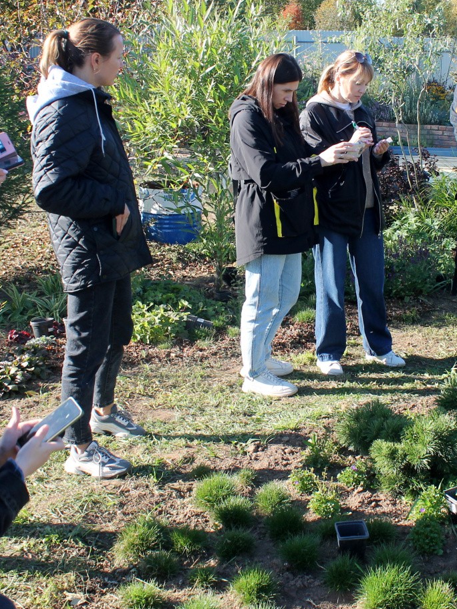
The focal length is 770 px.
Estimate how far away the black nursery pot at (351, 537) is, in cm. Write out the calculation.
Edges: (358, 520), (359, 558)
Actual size ≈ 14.8 cm
Size in pixels = sqrt((359 - 358)^2 + (558 - 520)^2) = 38 px
Depth = focal length * actual size / size in pixels = 770 * 14.8 / 38 = 299.9 cm
